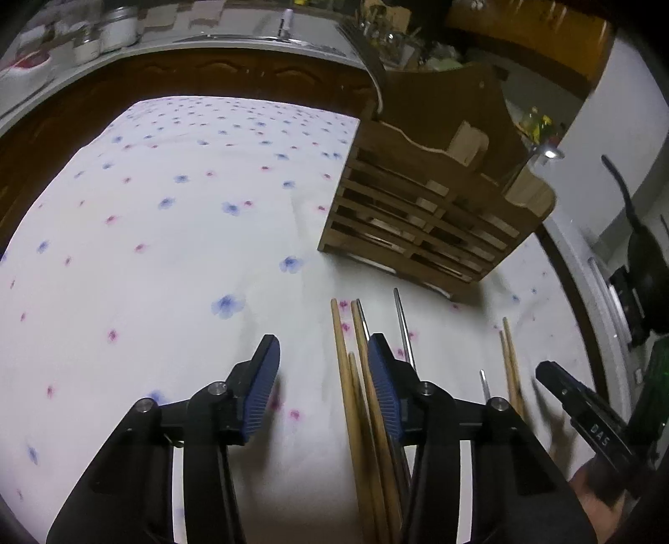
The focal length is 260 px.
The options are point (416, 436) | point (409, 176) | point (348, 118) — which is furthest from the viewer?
point (348, 118)

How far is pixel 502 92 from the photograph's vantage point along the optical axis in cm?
12.0

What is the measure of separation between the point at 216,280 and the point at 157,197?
0.371ft

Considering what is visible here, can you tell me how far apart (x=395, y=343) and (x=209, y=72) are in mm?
1232

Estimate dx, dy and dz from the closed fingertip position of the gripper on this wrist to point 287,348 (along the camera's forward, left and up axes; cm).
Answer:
(2.6, 2.1, -1.1)

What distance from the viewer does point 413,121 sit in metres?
0.16

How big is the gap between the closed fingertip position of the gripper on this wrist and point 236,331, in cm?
5.8

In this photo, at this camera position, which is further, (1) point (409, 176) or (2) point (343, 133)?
(2) point (343, 133)

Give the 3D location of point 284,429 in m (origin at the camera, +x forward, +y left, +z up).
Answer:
(0.127, 0.021, -0.088)

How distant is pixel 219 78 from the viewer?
0.82 meters

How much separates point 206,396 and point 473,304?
0.24m

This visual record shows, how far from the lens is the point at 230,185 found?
22.7cm

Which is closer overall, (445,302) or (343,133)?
(445,302)

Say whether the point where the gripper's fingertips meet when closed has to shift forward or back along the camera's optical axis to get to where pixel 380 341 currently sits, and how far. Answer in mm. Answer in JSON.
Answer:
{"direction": "back", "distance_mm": 18}

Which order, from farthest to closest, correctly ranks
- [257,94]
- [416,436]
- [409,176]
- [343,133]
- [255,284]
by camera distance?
[257,94], [343,133], [255,284], [409,176], [416,436]

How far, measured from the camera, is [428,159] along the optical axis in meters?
0.13

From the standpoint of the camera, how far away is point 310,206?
238mm

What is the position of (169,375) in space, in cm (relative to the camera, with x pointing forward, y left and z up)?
(12.5, 9.0, -5.9)

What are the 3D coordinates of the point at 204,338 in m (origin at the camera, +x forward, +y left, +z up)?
(0.145, 0.072, -0.039)

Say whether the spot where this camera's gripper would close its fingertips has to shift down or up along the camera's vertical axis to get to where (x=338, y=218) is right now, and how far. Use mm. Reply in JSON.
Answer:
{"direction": "up", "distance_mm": 75}

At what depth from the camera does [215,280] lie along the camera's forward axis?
0.553 feet

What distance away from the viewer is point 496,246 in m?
0.16

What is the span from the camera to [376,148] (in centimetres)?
13.3

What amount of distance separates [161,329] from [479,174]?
0.22 m

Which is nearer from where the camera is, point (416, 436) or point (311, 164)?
point (416, 436)

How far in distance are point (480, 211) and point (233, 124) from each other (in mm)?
327

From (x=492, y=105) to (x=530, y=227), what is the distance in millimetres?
97
